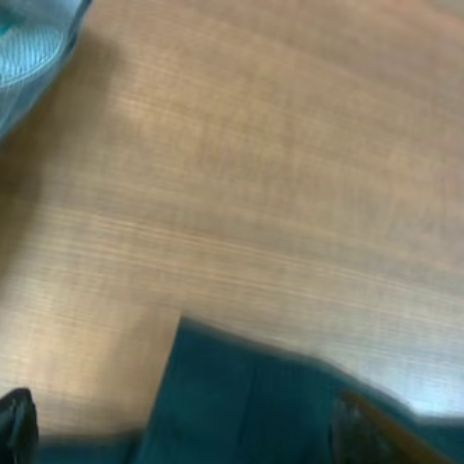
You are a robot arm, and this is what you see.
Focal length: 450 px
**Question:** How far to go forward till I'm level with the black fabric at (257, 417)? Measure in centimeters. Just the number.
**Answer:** 8.3

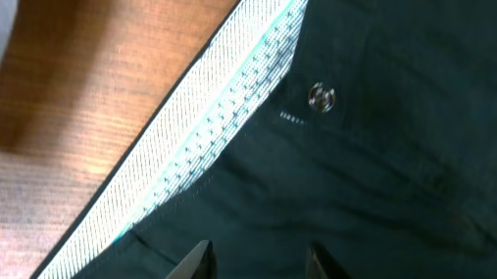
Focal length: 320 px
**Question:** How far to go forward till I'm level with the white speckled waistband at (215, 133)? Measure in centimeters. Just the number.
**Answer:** 8.8

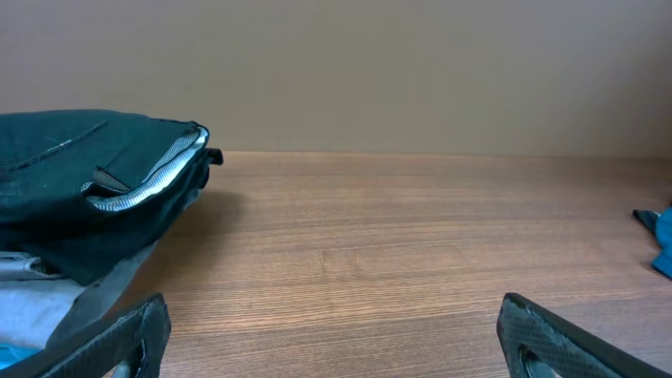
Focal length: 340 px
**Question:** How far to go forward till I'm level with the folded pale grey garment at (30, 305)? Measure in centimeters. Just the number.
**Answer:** 8.9

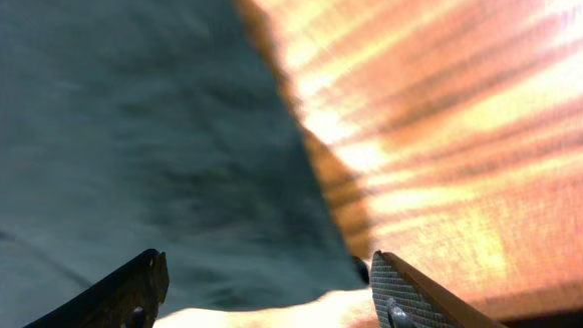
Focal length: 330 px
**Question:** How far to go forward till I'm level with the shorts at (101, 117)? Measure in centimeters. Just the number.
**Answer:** 4.2

